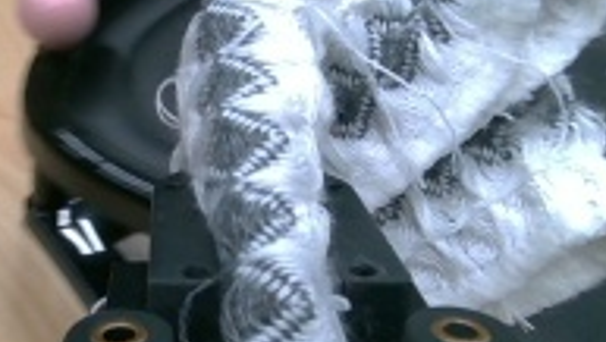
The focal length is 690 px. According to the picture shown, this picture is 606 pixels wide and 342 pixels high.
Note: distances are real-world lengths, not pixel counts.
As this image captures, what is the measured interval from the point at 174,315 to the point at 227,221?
1.3 cm

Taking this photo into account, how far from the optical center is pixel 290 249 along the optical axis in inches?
3.05

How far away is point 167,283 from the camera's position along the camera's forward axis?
0.079 metres

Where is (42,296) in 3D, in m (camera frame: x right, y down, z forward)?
(-0.127, 0.061, 0.316)

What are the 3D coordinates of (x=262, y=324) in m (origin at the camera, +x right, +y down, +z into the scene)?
(-0.005, 0.016, 0.073)

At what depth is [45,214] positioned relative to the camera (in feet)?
1.098

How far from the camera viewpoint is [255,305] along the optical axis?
0.243 ft

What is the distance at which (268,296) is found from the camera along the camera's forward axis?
0.074 metres

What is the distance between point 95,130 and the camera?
9.95 inches

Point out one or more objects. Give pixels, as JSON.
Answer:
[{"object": "cloth", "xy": [422, 67]}]

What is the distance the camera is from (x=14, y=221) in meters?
0.340

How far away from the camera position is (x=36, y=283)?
0.319 meters

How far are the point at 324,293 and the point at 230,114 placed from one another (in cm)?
2.6
